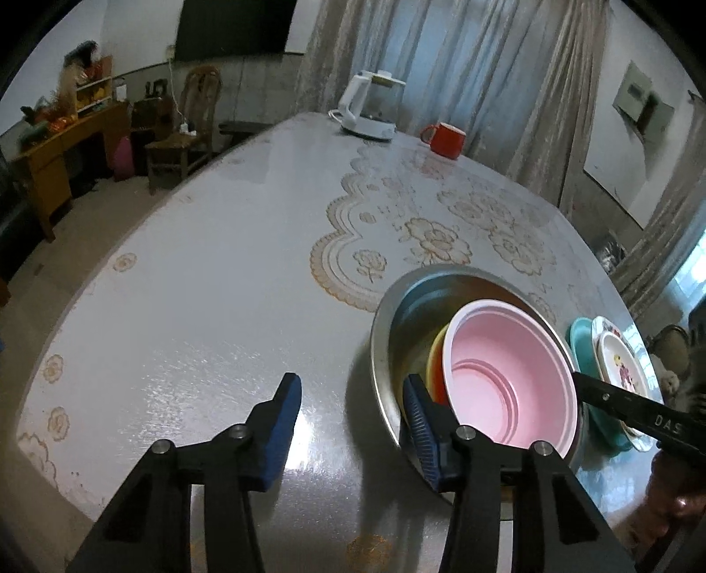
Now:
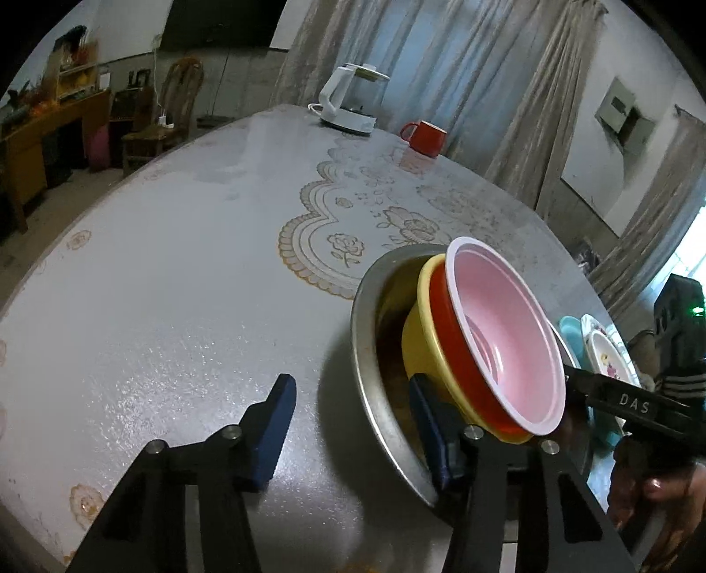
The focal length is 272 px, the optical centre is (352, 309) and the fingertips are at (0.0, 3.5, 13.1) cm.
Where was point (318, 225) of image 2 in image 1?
[345, 243]
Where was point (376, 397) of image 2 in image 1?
[389, 402]
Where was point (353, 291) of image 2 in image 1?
[375, 305]
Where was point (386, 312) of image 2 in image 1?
[402, 326]
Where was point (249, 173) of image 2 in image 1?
[275, 189]
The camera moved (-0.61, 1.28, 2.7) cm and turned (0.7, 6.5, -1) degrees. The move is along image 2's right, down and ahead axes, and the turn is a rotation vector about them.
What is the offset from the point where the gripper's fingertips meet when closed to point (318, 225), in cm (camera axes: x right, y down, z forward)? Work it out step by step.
In image 1: (345, 243)
Lens distortion: too large to triangulate
Depth by eye ≈ 23.5 cm
Right of the camera ≈ -3.0 cm
Down from the camera ≈ -7.5 cm
Offset = (right, down, depth) - fingertips = (-3.0, -7.5, 23.5) - (0.0, 3.5, 13.1) = (-3.0, -11.0, 10.4) cm
Would the fingertips close on that exact spot? no
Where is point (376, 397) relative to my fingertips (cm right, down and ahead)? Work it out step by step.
In image 1: (389, 402)
Lens distortion: small
Corrected for the turn = (389, 402) rotated by (-0.7, -6.5, 1) degrees = (356, 405)
Parallax in x = 356 - 376 = -20 px
Pixels from centre = 356 - 352 = 4 px
Depth = (focal length * move right - pixels from centre * move ahead) / parallax = (272 * (-0.61) - 4 * 2.7) / (-20) = (-165.92 - 10.8) / (-20) = -176.72 / (-20) = 8.8 cm
Right of the camera = (x - centre x) * depth / focal length = (376 - 352) * 8.8 / 272 = 0.8 cm
Down from the camera = (y - centre y) * depth / focal length = (397 - 309) * 8.8 / 272 = 2.8 cm
Offset = (right, down, depth) - fingertips = (0.8, 2.8, 8.8) - (0.0, 3.5, 13.1) = (0.8, -0.7, -4.3) cm
Would the fingertips close on that exact spot? maybe
